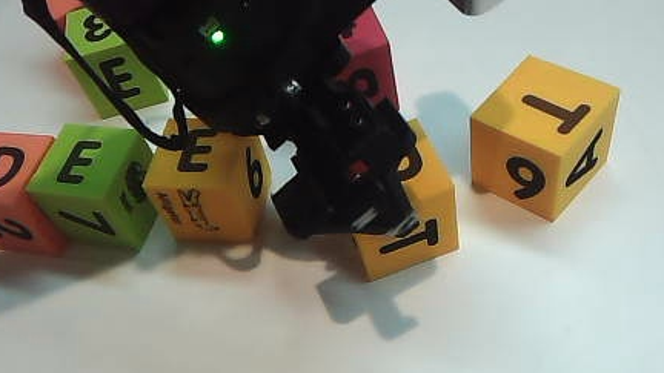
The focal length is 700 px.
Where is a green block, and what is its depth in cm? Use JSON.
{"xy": [86, 186], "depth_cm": 37.6}
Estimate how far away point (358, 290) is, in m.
0.363
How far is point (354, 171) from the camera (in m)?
0.245
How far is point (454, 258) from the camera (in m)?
0.361
